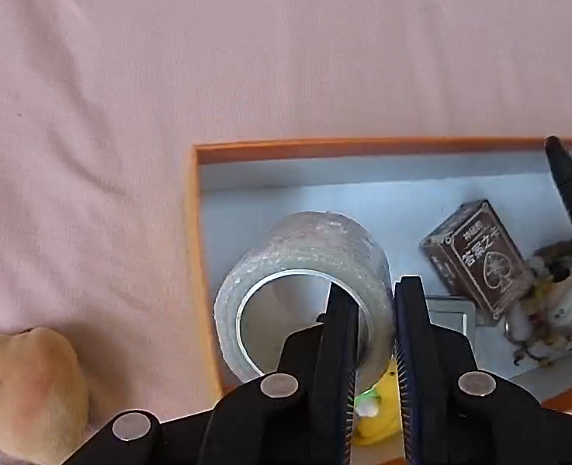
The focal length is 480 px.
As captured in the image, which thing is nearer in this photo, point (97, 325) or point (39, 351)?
point (39, 351)

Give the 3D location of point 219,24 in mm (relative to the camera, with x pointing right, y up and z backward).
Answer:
(-39, 110, -239)

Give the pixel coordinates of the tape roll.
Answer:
[296, 273]

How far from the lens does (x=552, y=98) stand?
0.958 ft

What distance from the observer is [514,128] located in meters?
0.278

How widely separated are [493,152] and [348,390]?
0.182m

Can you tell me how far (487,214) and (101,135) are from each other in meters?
0.206

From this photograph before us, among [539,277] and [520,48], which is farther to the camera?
[520,48]

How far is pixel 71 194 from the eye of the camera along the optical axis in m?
0.206

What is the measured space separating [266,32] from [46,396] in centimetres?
20.9

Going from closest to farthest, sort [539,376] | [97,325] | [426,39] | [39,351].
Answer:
[39,351]
[97,325]
[539,376]
[426,39]

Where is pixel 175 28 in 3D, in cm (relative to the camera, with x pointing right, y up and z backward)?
(-6.2, 10.5, -23.2)

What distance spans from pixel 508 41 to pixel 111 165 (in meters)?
0.271

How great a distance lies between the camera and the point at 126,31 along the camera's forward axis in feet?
0.738

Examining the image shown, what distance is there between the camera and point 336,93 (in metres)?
0.251

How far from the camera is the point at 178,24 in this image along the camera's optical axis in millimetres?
233

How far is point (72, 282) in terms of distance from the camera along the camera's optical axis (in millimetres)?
200

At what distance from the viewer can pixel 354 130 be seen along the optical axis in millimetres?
250
